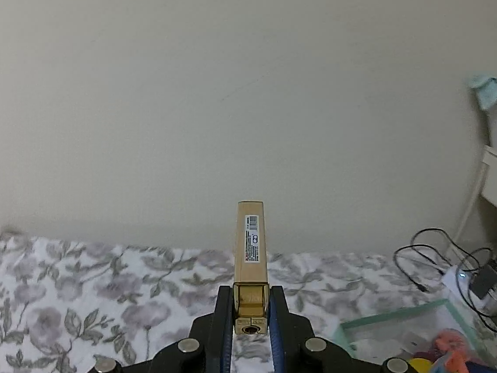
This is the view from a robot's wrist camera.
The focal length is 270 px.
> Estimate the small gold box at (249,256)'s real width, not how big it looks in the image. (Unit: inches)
around 0.6 inches
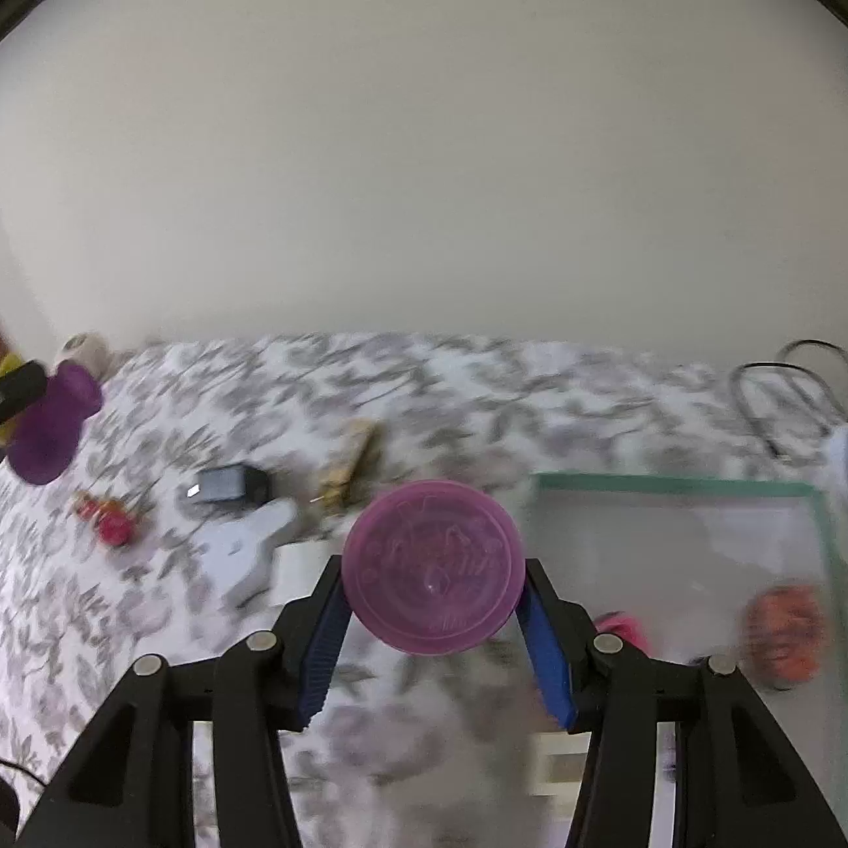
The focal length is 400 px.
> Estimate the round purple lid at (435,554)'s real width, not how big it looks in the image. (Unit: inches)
around 1.9 inches
